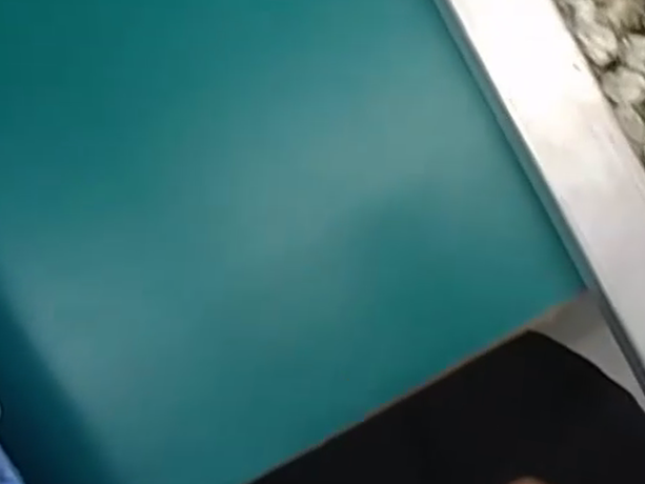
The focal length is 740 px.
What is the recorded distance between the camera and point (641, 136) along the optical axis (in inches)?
11.60

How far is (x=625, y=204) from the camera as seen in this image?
0.942ft

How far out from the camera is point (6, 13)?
13.37 inches

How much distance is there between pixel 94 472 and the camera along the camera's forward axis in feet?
1.151

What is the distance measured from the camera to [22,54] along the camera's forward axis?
1.137 ft

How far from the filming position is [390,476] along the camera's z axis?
44.0cm

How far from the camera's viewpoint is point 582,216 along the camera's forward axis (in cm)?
28.9

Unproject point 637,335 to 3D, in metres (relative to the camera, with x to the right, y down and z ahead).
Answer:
(0.127, 0.038, 0.290)

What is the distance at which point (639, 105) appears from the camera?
0.296m

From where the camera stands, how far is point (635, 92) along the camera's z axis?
0.964 feet
